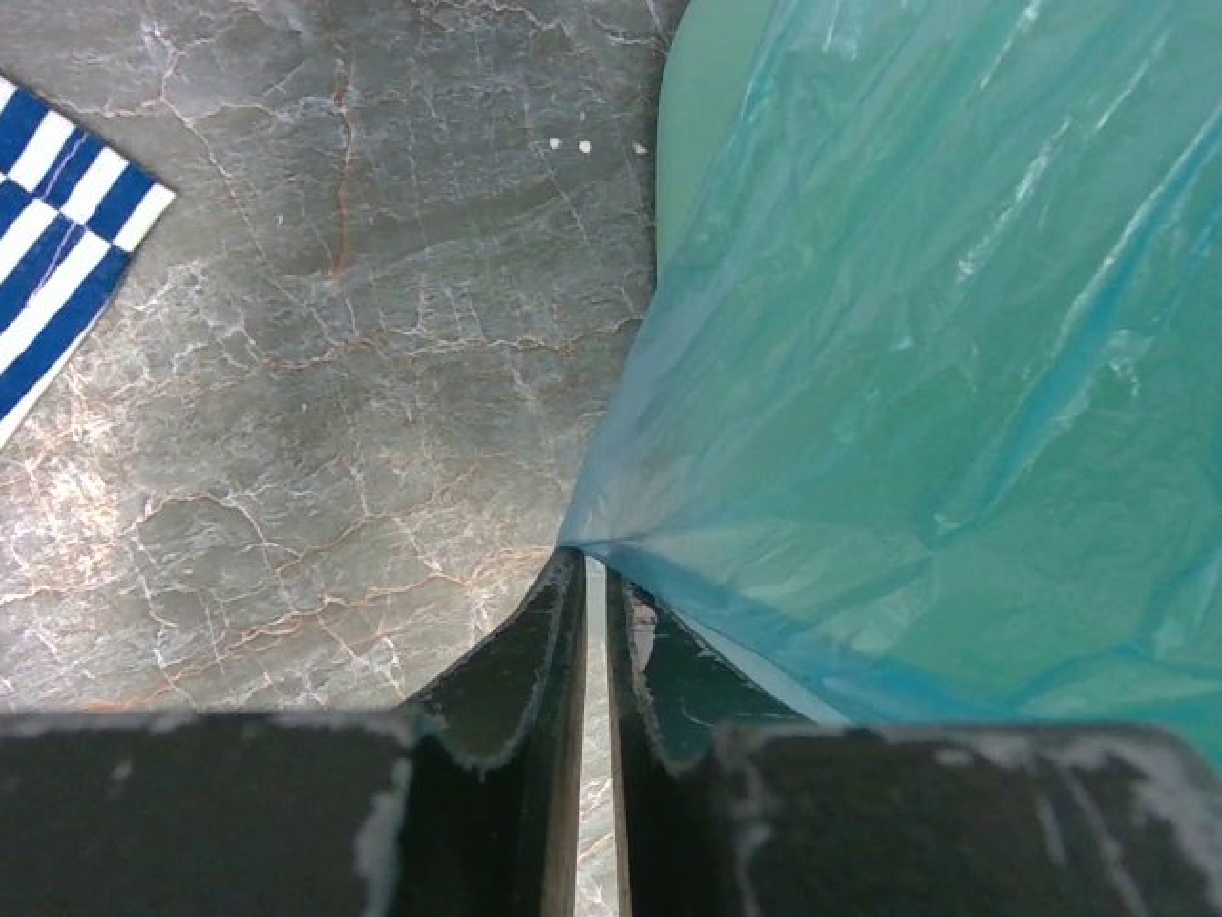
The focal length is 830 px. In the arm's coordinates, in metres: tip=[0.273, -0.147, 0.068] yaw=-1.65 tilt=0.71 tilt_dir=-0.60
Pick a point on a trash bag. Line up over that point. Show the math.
Trash bag: at (993, 469)
Where the gripper would land: (498, 475)
Offset right in the image ≈ 0.128 m
Offset up in the image ≈ -0.005 m
Image right, in the arm's axes = (cos(yaw), sin(yaw)) = (cos(-1.65), sin(-1.65)) = (-0.079, -0.997)
Image up, in the arm's axes = (-sin(yaw), cos(yaw)) = (0.997, -0.079)
Move = offset right × image right + offset up × image up = 0.128 × (-0.079, -0.997) + (-0.005) × (0.997, -0.079) = (-0.015, -0.127) m
Goal = tip + move = (0.273, -0.147) + (-0.015, -0.127) = (0.258, -0.274) m
Distance to move = √((-0.015)² + (-0.127)²) = 0.128 m
Lined up already (within 0.02 m)? 0.128 ≥ 0.02, so no
